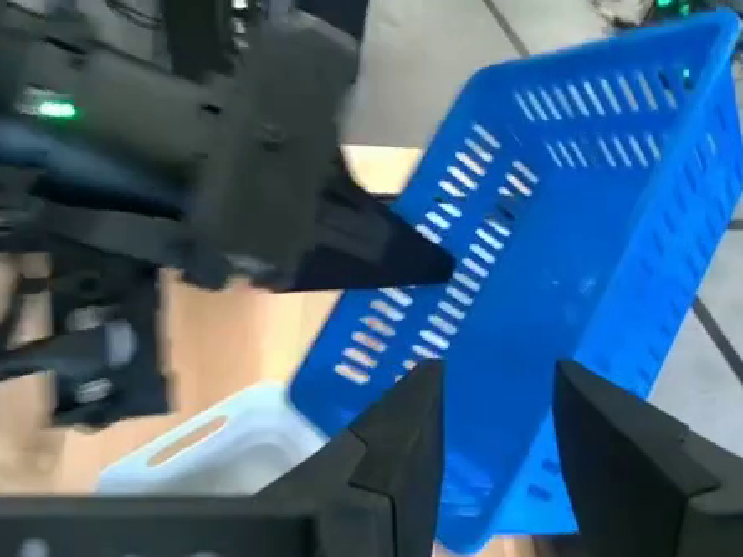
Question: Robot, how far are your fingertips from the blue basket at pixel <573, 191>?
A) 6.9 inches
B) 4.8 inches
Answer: A

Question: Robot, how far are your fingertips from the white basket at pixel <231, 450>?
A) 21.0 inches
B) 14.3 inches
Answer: B

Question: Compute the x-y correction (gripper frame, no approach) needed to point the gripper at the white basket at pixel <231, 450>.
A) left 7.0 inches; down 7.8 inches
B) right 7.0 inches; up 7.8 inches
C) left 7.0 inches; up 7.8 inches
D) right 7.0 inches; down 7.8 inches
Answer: A

